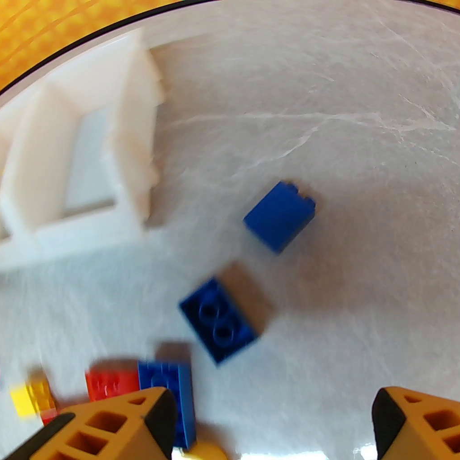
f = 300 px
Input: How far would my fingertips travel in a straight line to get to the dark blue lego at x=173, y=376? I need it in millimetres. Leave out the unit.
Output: 114
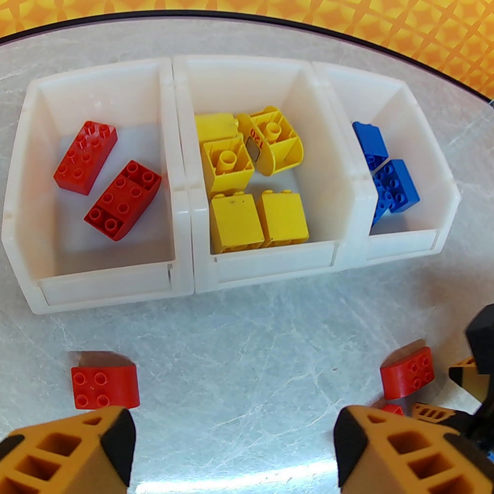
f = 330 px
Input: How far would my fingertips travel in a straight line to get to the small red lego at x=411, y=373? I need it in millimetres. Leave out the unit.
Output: 231
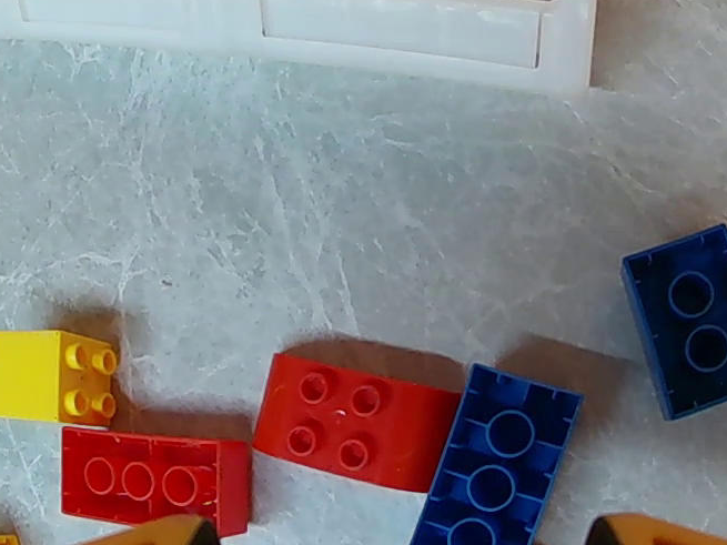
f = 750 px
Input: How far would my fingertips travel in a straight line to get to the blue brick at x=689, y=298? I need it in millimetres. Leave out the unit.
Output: 133
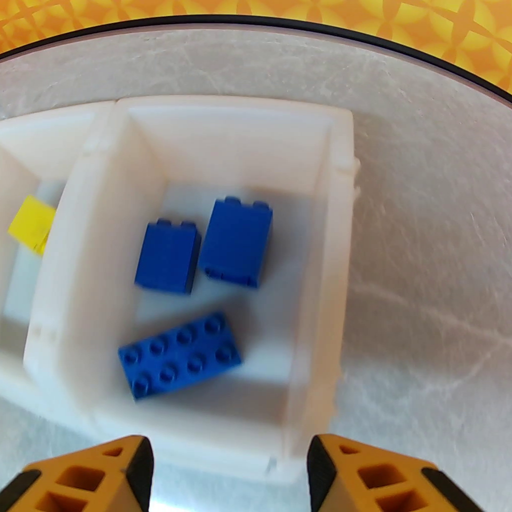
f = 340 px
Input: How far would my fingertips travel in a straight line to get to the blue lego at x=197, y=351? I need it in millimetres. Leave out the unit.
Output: 85
